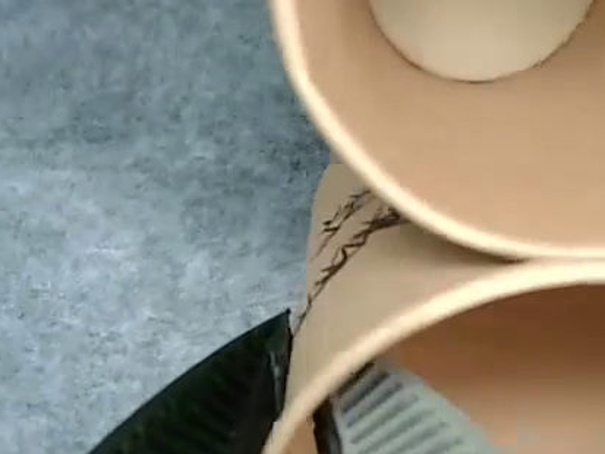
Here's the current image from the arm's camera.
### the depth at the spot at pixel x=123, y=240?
~17.0 centimetres.

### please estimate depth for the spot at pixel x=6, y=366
~18.7 centimetres.

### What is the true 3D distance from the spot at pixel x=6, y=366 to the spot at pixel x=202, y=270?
~6.4 centimetres.

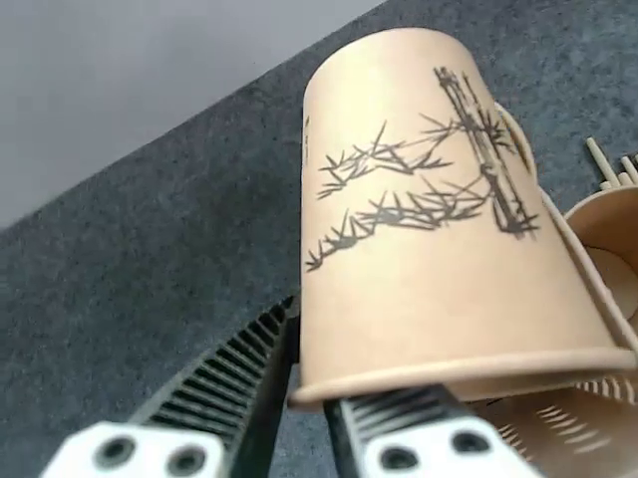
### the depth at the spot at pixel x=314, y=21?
~36.7 centimetres.

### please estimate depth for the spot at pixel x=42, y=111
~34.9 centimetres.

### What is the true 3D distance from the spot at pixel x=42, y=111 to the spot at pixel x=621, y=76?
~42.1 centimetres.

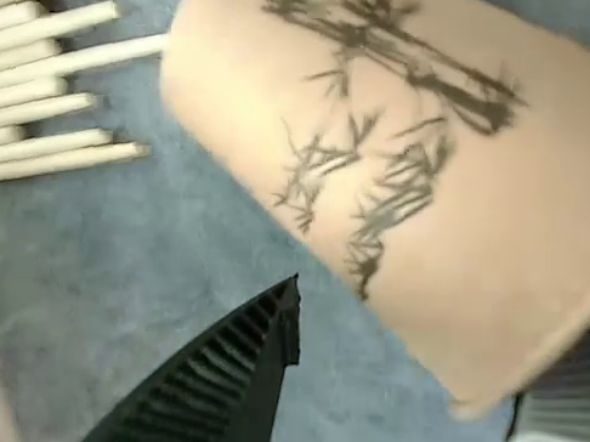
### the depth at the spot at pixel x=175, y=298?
~17.9 centimetres.

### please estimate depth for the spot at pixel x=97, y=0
~16.7 centimetres.

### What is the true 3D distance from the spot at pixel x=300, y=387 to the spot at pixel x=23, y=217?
~11.1 centimetres.

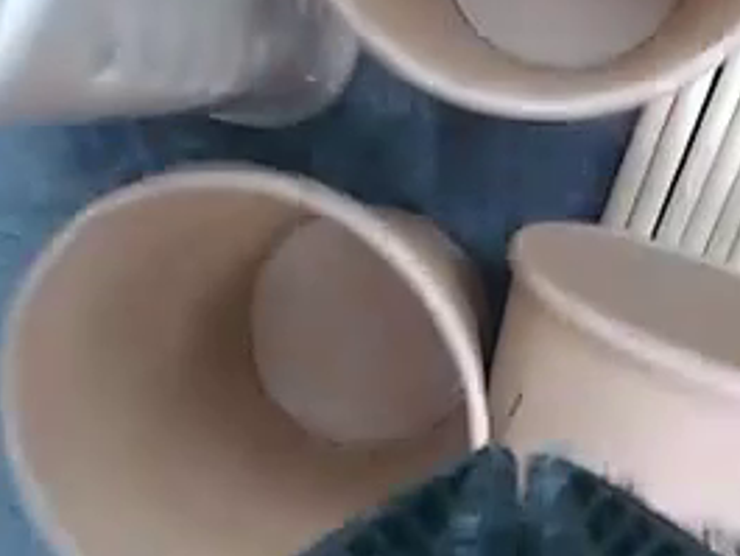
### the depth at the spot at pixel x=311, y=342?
~28.2 centimetres.

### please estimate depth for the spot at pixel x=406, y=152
~27.3 centimetres.

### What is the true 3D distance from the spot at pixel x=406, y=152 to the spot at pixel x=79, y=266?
~8.8 centimetres.

